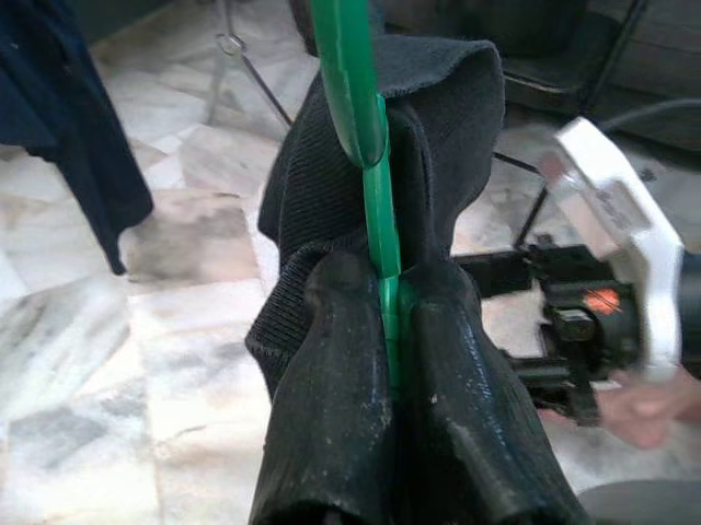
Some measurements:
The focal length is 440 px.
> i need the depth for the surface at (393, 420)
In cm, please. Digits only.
6.0
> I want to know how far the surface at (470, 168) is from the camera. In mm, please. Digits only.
140
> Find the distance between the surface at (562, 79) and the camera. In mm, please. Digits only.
821
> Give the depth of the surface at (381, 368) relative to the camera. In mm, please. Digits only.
64
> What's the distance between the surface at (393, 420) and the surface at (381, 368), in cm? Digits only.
0.7
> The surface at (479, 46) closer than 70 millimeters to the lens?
no
